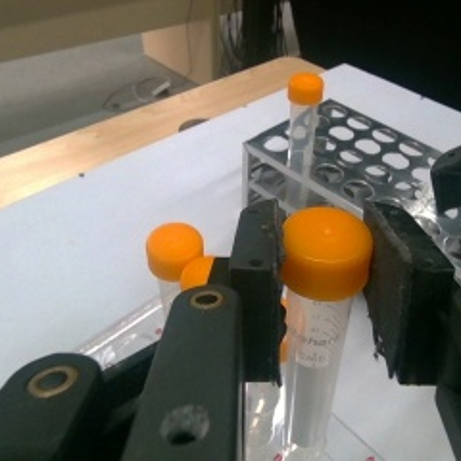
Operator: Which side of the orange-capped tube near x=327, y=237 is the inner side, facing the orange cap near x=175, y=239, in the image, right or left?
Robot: left
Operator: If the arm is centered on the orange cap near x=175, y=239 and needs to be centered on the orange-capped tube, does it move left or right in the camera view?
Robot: right
